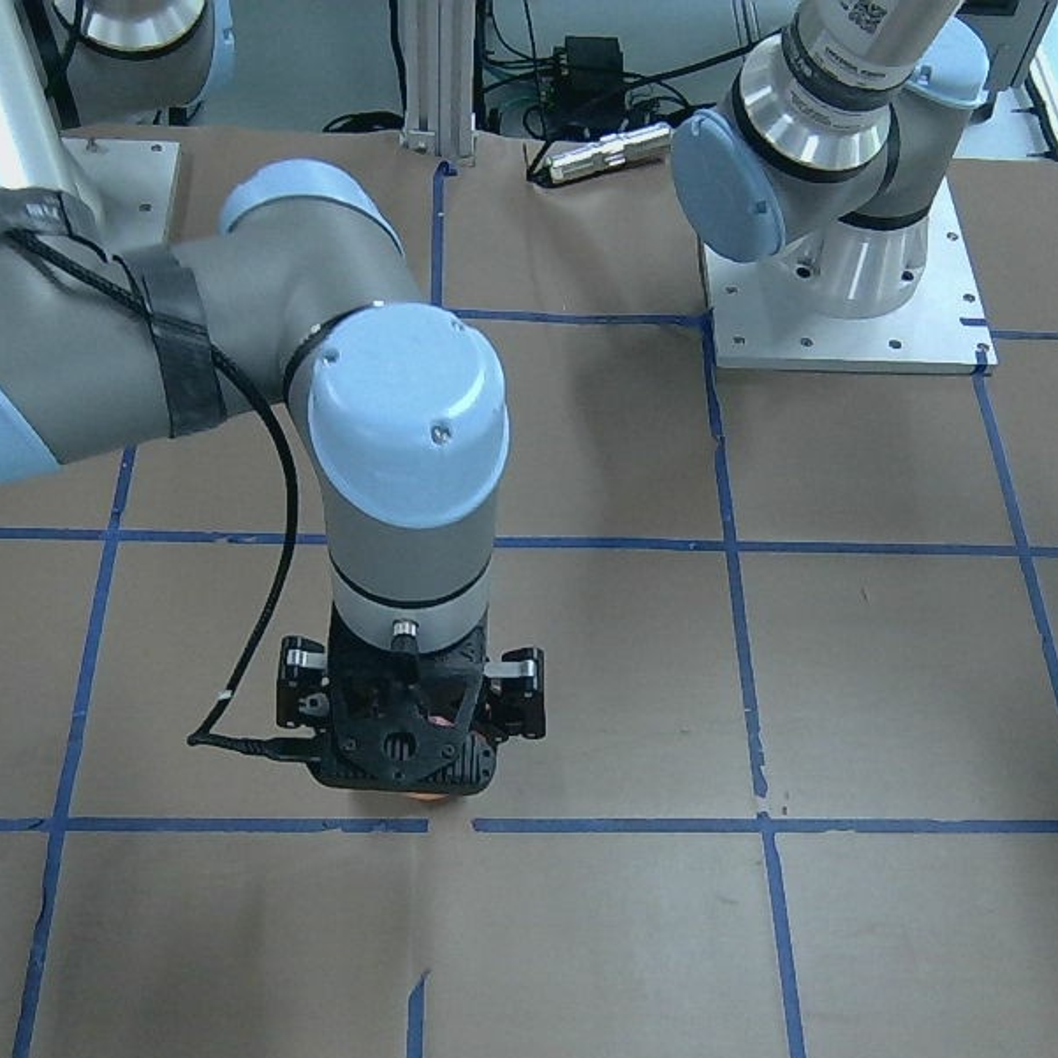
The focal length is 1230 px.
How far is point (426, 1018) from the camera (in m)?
0.789
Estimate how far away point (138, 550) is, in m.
0.953
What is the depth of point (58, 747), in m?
0.869
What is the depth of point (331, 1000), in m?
0.792
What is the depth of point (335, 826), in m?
0.849
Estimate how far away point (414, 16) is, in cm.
107.6
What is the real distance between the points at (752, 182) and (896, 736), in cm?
41.5
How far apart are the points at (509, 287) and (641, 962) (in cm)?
61.8
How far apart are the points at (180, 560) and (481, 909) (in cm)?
36.1
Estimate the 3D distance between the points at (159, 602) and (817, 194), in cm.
57.5
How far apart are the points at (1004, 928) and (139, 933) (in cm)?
58.0
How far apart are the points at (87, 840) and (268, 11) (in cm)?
203.7
